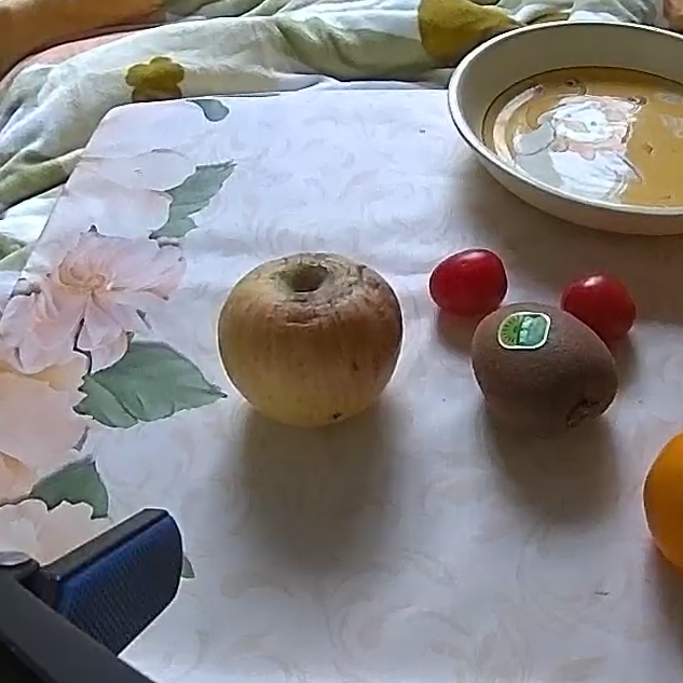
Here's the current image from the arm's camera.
Depth to the kiwi, please.
Answer: Approximately 29.8 centimeters.
Which is farther away in this picture, the yellow bowl or the red fruit at pixel 601,302?
Answer: The yellow bowl.
Looking at the kiwi, how wide is it?
Answer: Approximately 5.0 centimeters.
